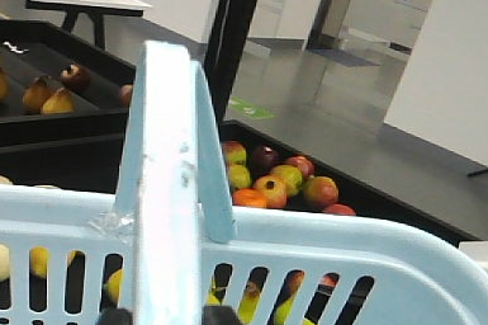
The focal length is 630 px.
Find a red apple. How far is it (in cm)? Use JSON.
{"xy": [270, 185], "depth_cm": 126.6}
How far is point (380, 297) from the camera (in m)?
0.289
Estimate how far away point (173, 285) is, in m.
0.125
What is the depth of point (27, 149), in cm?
112.0
